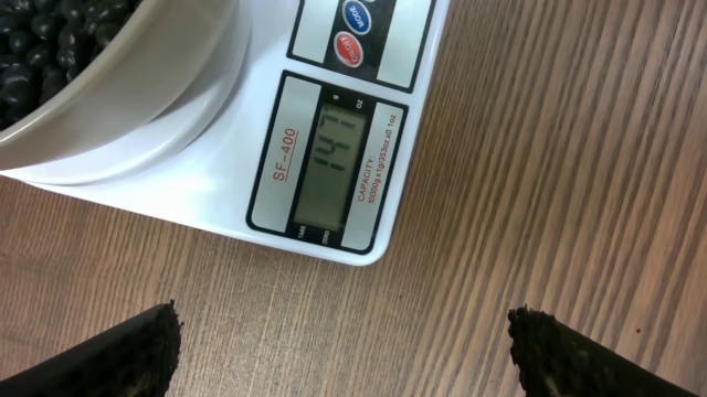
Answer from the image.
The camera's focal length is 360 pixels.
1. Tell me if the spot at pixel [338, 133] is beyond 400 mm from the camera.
no
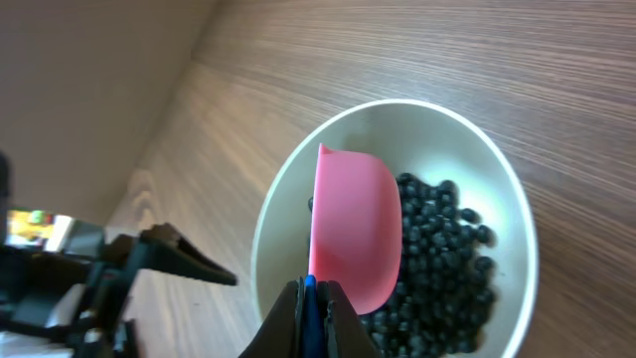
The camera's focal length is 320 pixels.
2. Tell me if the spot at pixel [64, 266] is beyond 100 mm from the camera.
yes
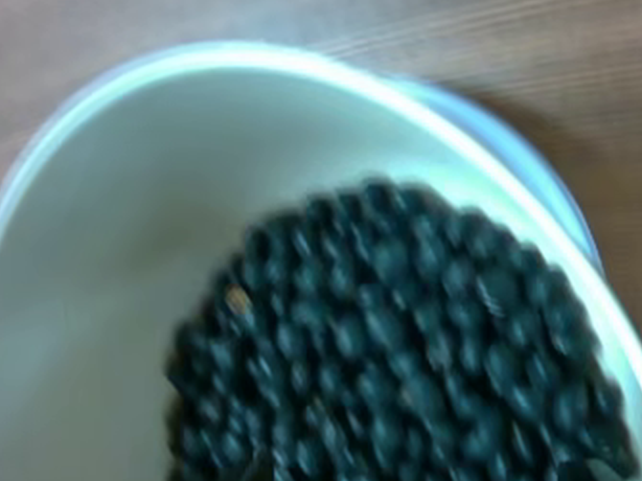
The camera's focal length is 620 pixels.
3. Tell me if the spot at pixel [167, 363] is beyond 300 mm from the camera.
no
